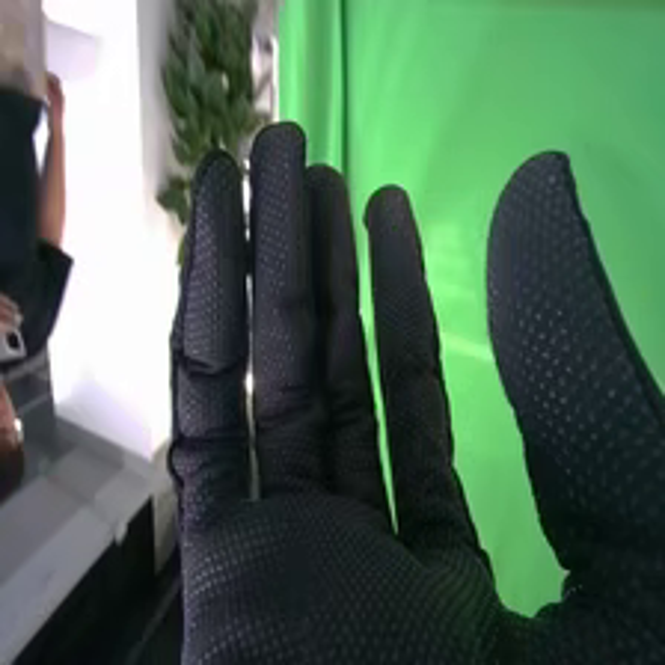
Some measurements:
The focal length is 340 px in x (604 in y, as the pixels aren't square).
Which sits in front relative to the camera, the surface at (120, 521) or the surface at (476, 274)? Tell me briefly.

It looks like the surface at (476, 274) is nearer.

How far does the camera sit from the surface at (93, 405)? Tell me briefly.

About 2932 millimeters from the camera.

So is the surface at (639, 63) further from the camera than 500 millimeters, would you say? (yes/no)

Yes

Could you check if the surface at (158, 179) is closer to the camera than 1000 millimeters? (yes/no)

No

